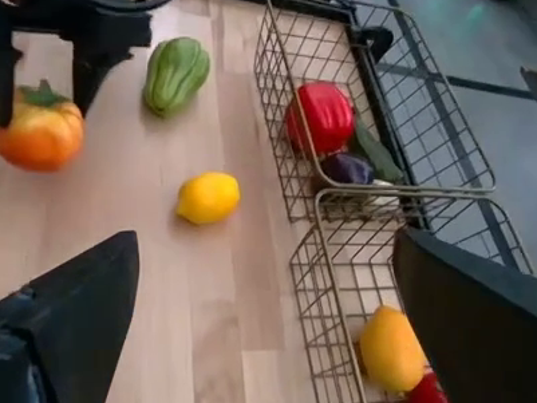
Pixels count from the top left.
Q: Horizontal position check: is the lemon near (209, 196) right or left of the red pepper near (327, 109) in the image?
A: left
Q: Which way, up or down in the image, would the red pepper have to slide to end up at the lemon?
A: down
